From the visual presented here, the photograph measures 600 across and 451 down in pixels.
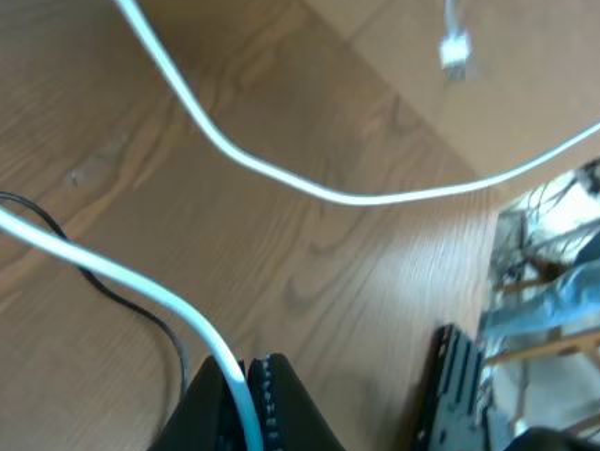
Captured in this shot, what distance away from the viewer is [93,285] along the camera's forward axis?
359 millimetres

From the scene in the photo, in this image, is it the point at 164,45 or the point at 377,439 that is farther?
the point at 164,45

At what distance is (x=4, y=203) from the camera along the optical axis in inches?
13.45

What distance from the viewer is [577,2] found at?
62.7 centimetres

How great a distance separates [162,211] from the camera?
427 millimetres

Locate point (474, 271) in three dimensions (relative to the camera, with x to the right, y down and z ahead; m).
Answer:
(0.255, 0.068, 0.701)

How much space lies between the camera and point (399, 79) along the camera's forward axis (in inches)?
30.56

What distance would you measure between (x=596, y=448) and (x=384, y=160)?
1.393 ft

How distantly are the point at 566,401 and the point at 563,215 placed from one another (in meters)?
1.068

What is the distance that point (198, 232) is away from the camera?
443 millimetres

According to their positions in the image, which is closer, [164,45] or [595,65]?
[164,45]

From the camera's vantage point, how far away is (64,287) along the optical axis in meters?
0.344

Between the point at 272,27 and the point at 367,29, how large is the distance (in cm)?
17.1

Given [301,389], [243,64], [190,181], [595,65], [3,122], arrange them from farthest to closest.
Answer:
[595,65] > [243,64] > [190,181] > [3,122] > [301,389]

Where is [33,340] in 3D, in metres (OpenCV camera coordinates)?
(-0.199, 0.086, 0.316)

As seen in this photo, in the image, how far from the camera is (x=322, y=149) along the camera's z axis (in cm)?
61.0

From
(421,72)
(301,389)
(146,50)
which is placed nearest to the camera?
(301,389)

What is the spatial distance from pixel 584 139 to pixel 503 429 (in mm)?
454

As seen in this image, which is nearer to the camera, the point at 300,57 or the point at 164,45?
the point at 164,45

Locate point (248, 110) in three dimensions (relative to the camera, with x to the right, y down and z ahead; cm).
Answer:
(-6.5, -14.4, 55.8)

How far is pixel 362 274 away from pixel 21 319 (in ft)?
1.217

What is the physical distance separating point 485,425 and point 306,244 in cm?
28.9

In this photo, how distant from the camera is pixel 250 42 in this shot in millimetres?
616
